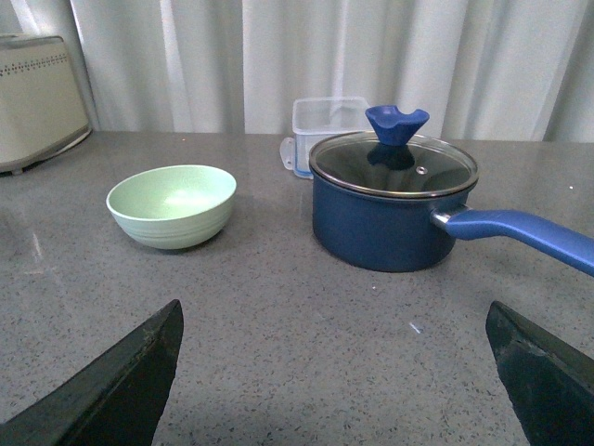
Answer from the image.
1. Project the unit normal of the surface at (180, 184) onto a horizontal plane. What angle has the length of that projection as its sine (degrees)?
71 deg
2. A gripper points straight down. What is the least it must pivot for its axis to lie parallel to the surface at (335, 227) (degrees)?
3 deg
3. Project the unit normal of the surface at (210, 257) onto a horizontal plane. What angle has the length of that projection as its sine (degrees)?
0 deg
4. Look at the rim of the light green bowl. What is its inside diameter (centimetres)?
12.5 cm
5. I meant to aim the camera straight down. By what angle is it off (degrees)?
60 deg
